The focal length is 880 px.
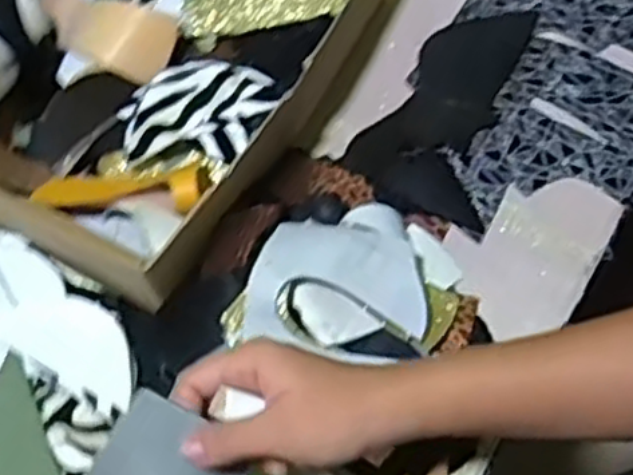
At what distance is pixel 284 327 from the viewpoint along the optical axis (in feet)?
1.834

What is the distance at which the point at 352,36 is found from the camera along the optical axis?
0.675 metres

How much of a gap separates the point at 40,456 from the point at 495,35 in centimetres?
44.7

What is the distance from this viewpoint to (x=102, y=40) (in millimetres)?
608

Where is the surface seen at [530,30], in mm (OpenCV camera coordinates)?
(168, -163, 678)

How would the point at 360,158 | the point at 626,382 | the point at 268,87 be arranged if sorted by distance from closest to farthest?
the point at 626,382 < the point at 268,87 < the point at 360,158

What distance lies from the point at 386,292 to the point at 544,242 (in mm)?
135

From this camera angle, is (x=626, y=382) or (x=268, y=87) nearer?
(x=626, y=382)

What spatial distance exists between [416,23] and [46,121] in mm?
299

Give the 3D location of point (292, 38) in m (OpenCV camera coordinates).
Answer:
(-0.017, -0.140, 0.604)

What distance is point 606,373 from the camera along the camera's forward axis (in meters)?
0.405

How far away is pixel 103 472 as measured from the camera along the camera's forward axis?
15.44 inches

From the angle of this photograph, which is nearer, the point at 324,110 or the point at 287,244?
the point at 287,244

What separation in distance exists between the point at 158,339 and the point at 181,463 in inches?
6.82

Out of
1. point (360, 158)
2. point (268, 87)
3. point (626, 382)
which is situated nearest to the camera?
point (626, 382)

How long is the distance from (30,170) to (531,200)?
357 millimetres

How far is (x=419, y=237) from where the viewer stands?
0.621 m

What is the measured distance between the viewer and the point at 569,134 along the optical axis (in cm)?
64.3

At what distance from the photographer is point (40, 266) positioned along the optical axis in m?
0.594

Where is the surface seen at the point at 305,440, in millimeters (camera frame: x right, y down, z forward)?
(-5, 94, 416)

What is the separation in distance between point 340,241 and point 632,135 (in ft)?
0.784

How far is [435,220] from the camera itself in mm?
629
